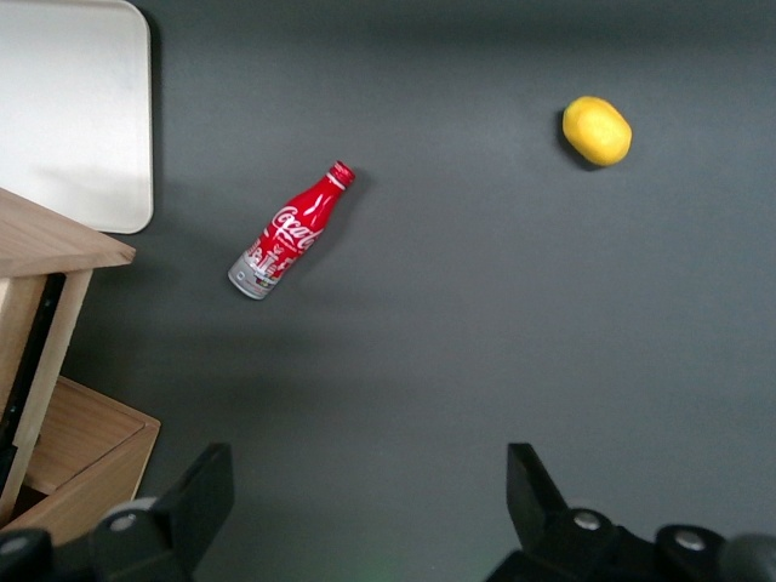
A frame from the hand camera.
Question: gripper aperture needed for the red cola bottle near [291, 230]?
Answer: About 5.5 cm.

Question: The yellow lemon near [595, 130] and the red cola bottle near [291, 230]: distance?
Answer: About 35.4 cm.

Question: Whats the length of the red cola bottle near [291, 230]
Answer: About 19.5 cm.

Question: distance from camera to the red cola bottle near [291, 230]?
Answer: About 53.4 cm.

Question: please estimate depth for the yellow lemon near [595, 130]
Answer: About 50.5 cm.

